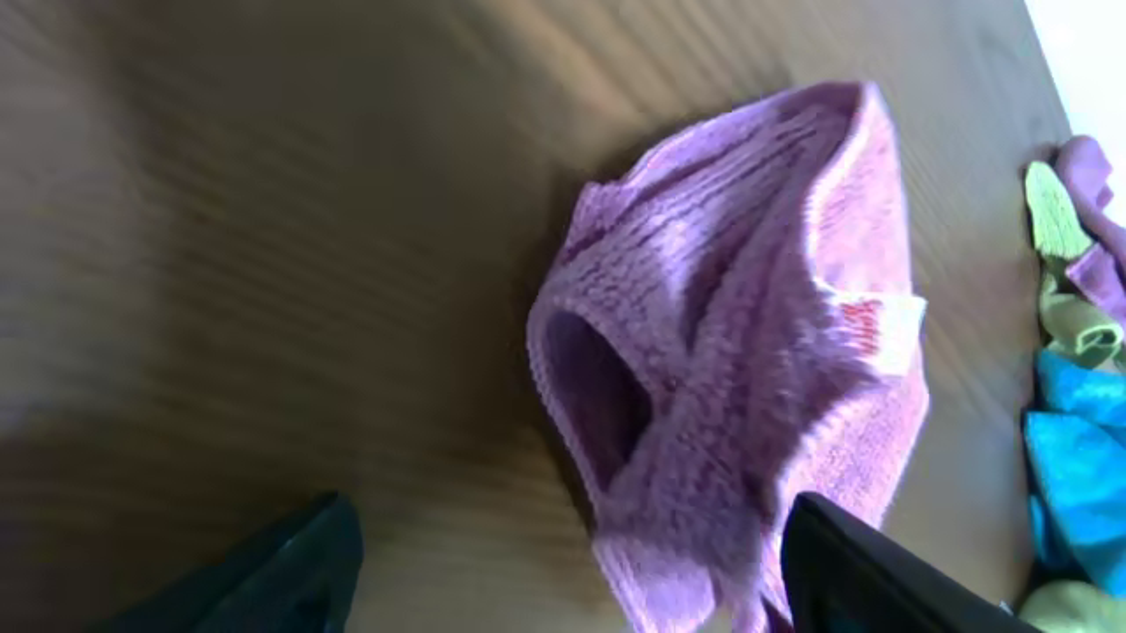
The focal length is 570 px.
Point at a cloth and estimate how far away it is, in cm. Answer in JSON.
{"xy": [1074, 431], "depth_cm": 40.1}
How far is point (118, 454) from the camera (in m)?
0.083
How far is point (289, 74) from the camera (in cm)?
9.9
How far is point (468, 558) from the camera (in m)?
0.119
